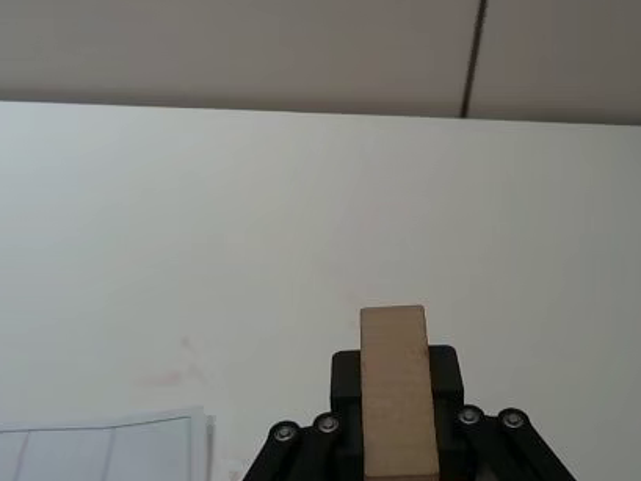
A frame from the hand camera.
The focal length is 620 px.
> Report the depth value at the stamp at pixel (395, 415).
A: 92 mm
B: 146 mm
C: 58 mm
B
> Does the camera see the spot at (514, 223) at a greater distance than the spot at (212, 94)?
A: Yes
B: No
B
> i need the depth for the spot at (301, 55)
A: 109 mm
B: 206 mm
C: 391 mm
C
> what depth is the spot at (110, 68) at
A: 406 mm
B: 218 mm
A
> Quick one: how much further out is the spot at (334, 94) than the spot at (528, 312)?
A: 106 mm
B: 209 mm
A
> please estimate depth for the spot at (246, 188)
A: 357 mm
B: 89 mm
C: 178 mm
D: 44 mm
A
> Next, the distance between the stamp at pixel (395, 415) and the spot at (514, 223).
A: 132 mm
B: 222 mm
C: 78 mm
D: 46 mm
B
